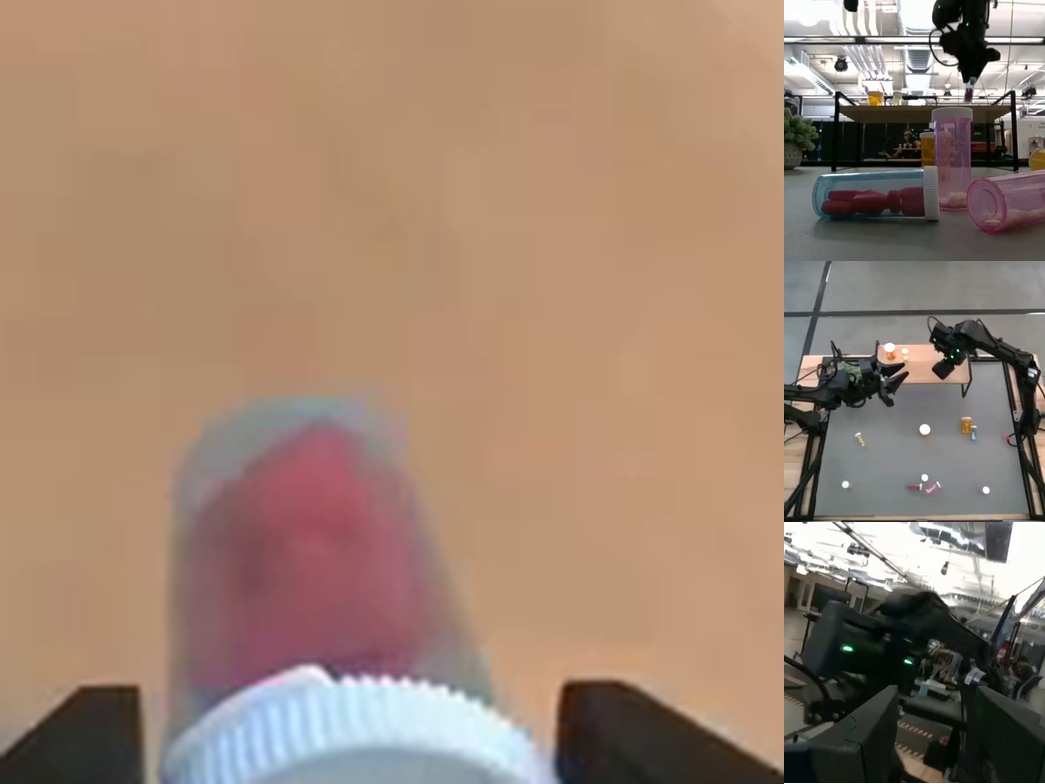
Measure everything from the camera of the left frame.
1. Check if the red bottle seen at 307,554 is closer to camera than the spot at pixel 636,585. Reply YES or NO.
YES
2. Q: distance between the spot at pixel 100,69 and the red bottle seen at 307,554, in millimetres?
64 mm
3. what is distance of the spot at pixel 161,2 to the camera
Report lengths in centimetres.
16.3 cm
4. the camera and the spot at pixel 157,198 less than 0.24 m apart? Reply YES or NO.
YES
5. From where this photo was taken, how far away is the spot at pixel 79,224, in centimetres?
16.4 cm
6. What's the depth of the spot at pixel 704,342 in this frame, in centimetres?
17.6 cm
